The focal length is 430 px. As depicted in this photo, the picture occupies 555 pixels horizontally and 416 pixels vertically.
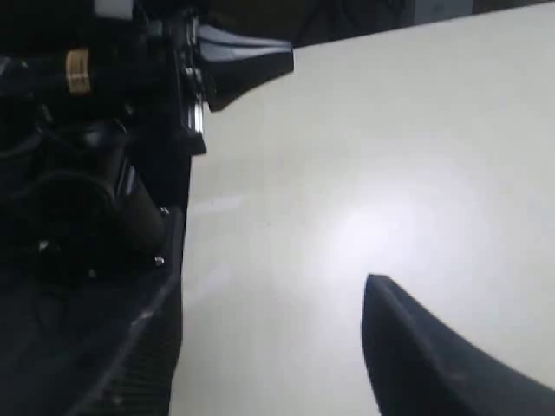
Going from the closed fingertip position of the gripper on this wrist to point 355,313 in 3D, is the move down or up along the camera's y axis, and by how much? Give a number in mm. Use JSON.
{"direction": "down", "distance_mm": 83}

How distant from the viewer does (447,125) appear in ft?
1.903

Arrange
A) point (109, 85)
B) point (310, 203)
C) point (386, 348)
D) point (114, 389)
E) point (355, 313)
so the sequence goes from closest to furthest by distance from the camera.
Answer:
point (114, 389)
point (386, 348)
point (109, 85)
point (355, 313)
point (310, 203)

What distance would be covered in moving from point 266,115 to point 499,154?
0.329 meters

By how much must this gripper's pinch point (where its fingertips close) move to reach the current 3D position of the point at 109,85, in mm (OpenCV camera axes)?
(-100, -95, 139)

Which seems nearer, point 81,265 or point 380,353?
point 380,353

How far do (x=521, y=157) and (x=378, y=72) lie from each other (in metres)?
0.279

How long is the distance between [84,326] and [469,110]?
0.540 meters

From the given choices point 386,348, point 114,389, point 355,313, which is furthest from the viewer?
point 355,313

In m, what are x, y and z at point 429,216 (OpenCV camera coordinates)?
(0.167, 0.029, 0.467)

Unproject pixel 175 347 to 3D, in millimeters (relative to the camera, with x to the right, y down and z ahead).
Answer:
(-26, 41, 112)

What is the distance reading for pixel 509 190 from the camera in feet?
1.569

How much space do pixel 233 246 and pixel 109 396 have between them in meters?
0.411

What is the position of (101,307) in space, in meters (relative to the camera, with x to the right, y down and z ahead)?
(-0.168, 0.113, 0.412)

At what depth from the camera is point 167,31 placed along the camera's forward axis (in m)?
0.261

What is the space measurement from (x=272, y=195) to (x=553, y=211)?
0.304 meters

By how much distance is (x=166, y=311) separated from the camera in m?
0.102

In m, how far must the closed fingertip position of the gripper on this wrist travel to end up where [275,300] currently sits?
0.310

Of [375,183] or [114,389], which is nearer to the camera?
[114,389]

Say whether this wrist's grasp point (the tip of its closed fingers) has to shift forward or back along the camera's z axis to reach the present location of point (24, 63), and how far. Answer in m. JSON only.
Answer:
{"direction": "forward", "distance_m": 0.135}

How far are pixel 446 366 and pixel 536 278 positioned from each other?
0.386 m

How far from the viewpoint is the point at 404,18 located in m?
1.686

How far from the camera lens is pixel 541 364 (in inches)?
13.37

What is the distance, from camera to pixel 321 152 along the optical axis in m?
0.580

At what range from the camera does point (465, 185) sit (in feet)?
1.616

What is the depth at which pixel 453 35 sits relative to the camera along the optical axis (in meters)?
0.759
